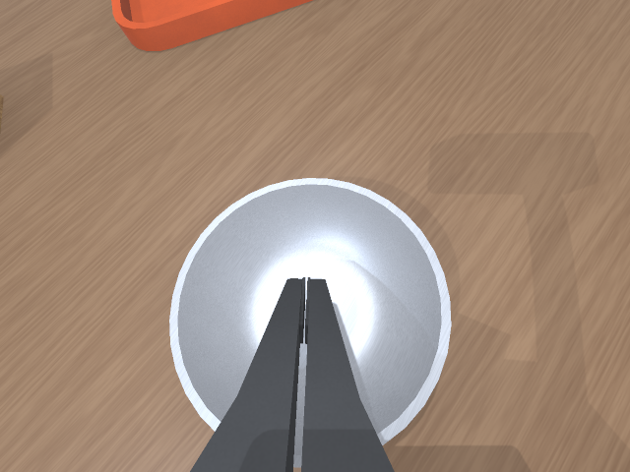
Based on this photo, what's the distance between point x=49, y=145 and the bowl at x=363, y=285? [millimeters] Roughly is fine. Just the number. 210
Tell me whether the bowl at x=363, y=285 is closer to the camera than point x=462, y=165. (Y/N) Y
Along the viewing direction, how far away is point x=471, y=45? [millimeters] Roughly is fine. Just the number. 178
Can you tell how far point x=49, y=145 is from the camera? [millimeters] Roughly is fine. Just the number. 184
